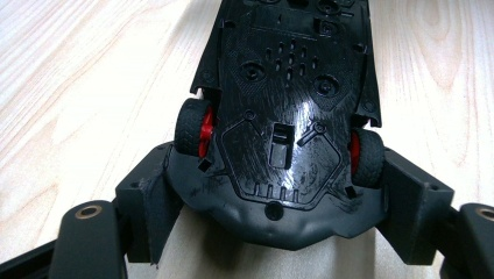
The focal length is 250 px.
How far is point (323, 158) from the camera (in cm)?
7.2
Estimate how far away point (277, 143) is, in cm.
7.3
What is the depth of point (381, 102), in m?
0.128
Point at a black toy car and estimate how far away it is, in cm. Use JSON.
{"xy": [276, 157], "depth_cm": 7.2}
